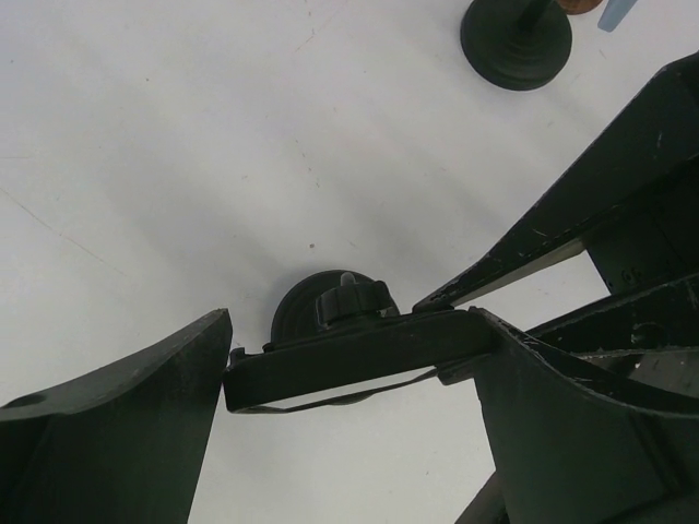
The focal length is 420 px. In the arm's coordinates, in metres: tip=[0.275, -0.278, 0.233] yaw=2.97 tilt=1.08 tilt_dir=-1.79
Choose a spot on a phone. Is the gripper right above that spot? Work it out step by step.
Phone: at (351, 364)
Going straight down, the gripper lands at: (347, 323)
Gap right in the image: about -0.001 m
Gap up in the image: about -0.014 m
Image right, in the arm's axes = (cos(yaw), sin(yaw)) = (cos(2.97), sin(2.97)) = (-0.985, 0.171)
Image up, in the arm's axes = (-sin(yaw), cos(yaw)) = (-0.171, -0.985)
Move = gap right * image right + gap up * image up = -0.001 * (-0.985, 0.171) + (-0.014) * (-0.171, -0.985) = (0.003, 0.014) m
New position = tip + move = (0.275, -0.278) + (0.003, 0.014) = (0.278, -0.264) m
Distance to move = sqrt(0.003^2 + 0.014^2) = 0.014 m
Lined up (within 0.02 m)? 0.014 < 0.02, so yes
